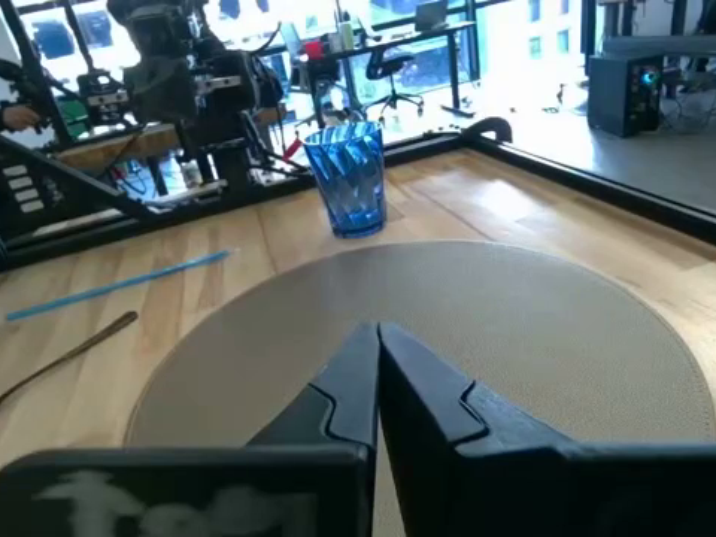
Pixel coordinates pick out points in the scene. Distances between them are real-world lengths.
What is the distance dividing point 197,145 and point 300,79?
3.817 metres

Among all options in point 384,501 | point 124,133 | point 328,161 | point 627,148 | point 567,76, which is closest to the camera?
point 384,501

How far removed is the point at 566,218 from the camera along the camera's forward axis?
501mm

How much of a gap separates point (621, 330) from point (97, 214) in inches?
29.01

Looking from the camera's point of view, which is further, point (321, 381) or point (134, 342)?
point (134, 342)

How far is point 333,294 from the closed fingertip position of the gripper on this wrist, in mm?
340

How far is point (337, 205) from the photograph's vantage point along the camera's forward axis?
544 mm

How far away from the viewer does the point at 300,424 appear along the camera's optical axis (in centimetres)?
6.3

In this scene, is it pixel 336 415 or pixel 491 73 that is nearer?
pixel 336 415

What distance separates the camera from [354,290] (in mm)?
447

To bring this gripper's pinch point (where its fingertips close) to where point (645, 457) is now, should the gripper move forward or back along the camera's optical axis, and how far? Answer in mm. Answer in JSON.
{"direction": "back", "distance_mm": 75}

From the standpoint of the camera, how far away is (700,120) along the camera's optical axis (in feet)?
10.210

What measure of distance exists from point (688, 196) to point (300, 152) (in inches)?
87.91

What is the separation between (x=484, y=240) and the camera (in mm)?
490

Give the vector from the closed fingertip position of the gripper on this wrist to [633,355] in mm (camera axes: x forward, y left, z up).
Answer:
(203, -168, -38)

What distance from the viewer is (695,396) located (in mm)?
277

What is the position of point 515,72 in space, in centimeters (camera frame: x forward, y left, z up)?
(485.9, -156.7, 196.1)

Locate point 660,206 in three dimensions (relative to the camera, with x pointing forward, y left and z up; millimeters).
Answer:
(457, -281, 58)

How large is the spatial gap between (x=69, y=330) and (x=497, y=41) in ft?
16.799

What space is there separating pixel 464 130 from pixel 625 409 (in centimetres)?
57.9

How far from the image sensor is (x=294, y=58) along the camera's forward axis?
161.37 inches

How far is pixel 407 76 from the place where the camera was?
15.332 feet

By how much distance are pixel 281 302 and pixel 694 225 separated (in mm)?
369

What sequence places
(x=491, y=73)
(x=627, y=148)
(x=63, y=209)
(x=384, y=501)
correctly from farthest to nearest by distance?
1. (x=491, y=73)
2. (x=627, y=148)
3. (x=63, y=209)
4. (x=384, y=501)

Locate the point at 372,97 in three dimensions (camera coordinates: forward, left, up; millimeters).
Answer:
(4568, -129, 1616)

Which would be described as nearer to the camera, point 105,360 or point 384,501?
point 384,501

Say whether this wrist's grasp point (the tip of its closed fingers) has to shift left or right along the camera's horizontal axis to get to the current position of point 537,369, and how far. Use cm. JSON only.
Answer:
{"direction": "right", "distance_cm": 10.9}
